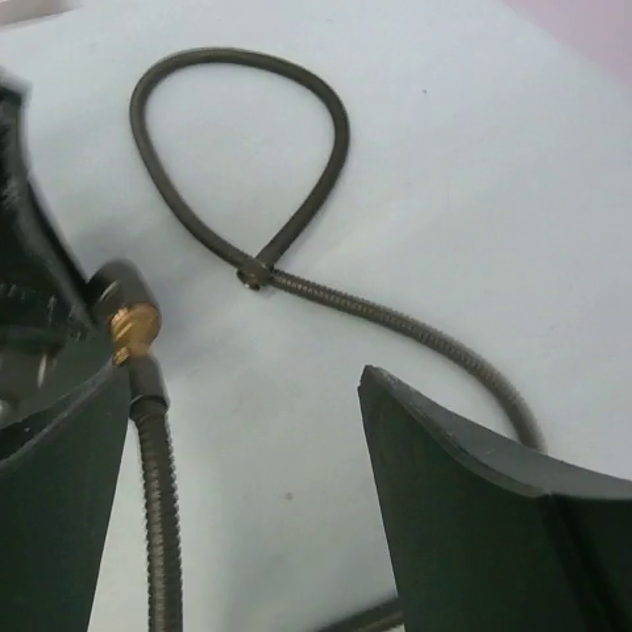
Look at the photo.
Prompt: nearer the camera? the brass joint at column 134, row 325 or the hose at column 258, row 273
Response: The brass joint

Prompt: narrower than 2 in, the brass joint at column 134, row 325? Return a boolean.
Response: True

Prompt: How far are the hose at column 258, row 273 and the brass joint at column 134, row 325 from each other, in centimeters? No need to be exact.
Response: About 13 cm

